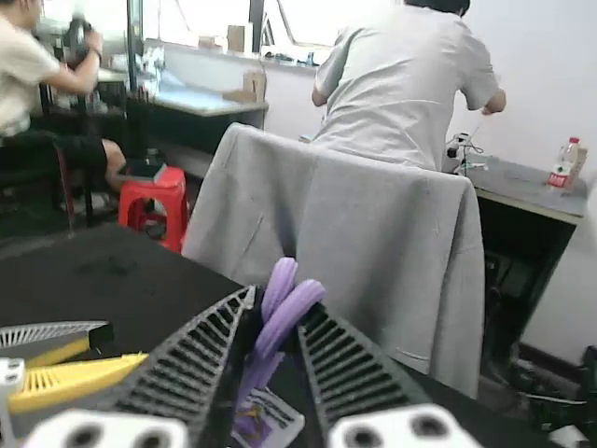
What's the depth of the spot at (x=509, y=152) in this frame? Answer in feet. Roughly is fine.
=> 7 feet
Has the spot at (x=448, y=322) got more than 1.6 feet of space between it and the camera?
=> yes
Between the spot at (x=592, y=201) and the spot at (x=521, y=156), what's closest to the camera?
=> the spot at (x=592, y=201)
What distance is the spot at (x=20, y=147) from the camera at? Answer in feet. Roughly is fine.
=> 6 feet
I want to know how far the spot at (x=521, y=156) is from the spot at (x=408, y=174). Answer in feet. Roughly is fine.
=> 5 feet
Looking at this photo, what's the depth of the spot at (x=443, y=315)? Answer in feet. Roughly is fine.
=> 3 feet
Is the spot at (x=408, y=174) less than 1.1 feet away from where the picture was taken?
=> no
